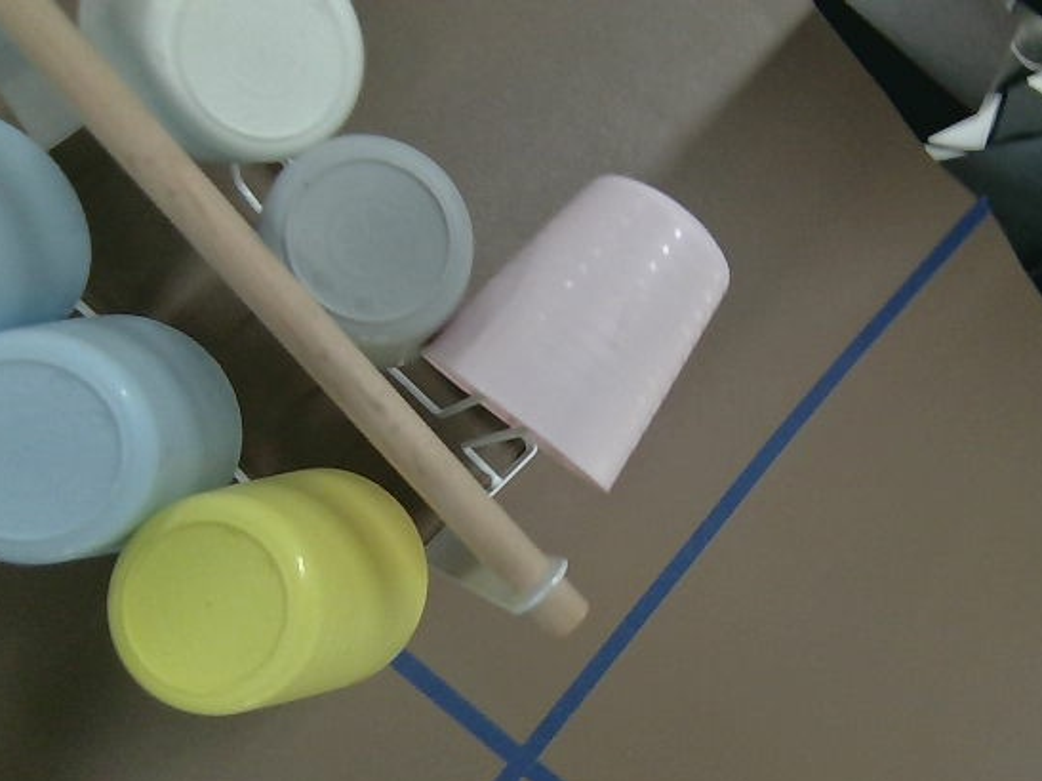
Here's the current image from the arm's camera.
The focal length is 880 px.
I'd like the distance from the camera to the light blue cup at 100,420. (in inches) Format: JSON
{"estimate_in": 8.3}
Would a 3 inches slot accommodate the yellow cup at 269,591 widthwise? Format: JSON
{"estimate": true}
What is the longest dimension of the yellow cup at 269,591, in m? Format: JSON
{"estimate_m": 0.097}
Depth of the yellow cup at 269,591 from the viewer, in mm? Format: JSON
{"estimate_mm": 222}
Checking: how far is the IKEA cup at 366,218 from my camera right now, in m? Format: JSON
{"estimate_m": 0.236}
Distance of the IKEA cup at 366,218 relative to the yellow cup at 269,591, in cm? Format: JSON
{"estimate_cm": 10.1}
